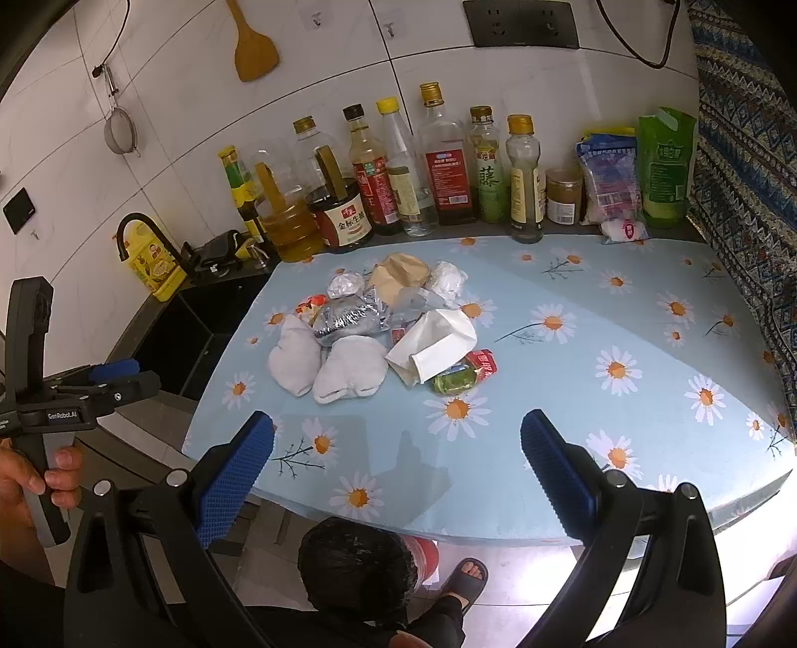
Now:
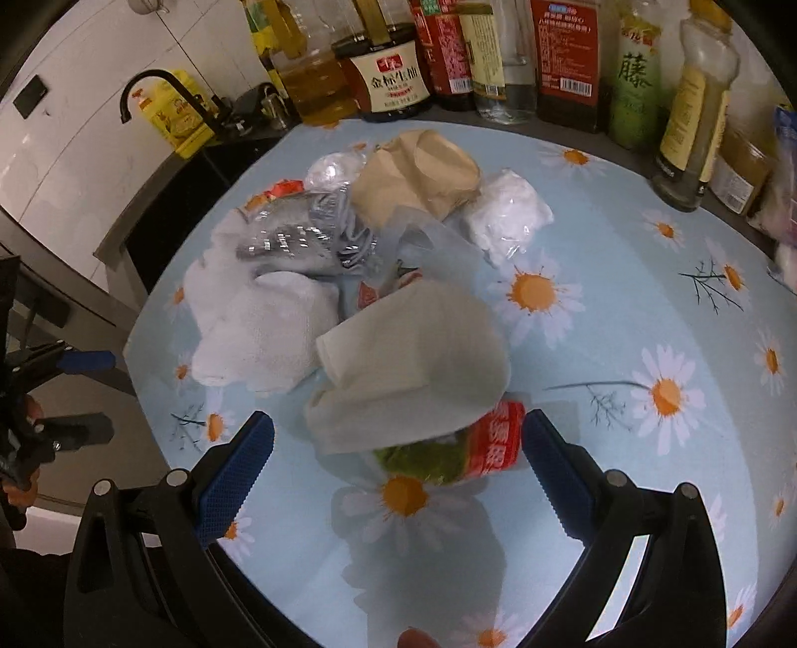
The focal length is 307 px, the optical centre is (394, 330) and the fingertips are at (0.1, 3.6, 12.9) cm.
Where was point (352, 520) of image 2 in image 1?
[438, 435]
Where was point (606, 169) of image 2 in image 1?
[486, 241]
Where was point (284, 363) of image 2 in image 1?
[375, 369]
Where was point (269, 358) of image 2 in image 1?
[367, 369]
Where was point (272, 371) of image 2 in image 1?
[371, 374]
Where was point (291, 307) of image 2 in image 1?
[366, 346]
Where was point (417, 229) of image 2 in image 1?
[416, 295]
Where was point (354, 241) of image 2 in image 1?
[383, 311]
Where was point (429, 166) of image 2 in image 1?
[408, 268]
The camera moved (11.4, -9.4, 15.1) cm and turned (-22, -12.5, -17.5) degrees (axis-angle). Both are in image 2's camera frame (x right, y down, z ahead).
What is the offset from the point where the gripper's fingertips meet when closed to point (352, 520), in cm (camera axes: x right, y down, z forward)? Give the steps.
Match in image 1: (438, 435)
Lens distortion: too large to triangulate
Depth: about 14.3 cm
Right of the camera: about -2.3 cm
Down from the camera: about 10.4 cm
From the fingertips = (right, down, depth) - fingertips = (-2.3, 10.4, 14.3) - (0.1, 3.6, 12.9) = (-2.4, 6.8, 1.4) cm
Is that point where the fingertips would close? no
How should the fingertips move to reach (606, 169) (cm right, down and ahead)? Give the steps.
Match in image 1: (486, 241)
Lens distortion: too large to triangulate
Depth: about 19.0 cm
Right of the camera: about 18.3 cm
Down from the camera: about -13.9 cm
From the fingertips = (right, down, depth) - fingertips = (18.3, -13.9, 19.0) - (0.1, 3.6, 12.9) = (18.2, -17.5, 6.1) cm
Is that point where the fingertips would close? no
